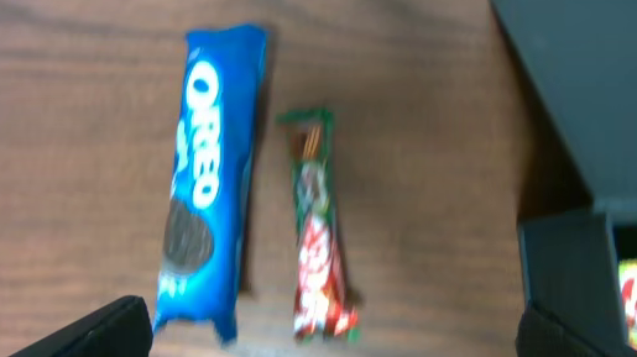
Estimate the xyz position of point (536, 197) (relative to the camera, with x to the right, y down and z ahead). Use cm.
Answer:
(14.2, 1.2, 25.6)

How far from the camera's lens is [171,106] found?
0.913 feet

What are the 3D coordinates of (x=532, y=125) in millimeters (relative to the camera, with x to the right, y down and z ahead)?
(145, -36, 266)

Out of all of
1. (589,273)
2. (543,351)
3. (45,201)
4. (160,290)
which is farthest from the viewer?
(45,201)

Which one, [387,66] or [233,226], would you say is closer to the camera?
[233,226]

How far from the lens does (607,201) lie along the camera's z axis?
0.173 meters

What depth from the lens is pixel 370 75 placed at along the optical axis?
27.7 centimetres

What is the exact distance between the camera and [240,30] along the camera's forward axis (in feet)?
0.841

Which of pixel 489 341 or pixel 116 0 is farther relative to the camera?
pixel 116 0

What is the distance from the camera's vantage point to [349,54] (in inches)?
11.05

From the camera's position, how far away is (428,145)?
0.872ft

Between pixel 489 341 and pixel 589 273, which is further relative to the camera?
pixel 489 341

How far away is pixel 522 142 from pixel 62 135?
1.023 ft

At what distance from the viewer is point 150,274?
25.7cm

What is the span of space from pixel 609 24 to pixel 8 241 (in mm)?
418

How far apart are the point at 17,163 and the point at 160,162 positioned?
0.319 feet

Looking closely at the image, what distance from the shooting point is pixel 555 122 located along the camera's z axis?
203 mm

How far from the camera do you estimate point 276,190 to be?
0.264 m

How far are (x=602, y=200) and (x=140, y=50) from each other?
296 millimetres

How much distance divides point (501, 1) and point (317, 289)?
236mm

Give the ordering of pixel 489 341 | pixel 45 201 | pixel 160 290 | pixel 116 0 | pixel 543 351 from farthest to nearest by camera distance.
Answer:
1. pixel 116 0
2. pixel 45 201
3. pixel 489 341
4. pixel 160 290
5. pixel 543 351

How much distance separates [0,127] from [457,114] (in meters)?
0.313

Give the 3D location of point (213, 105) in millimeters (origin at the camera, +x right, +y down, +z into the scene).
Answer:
(-61, -43, 236)
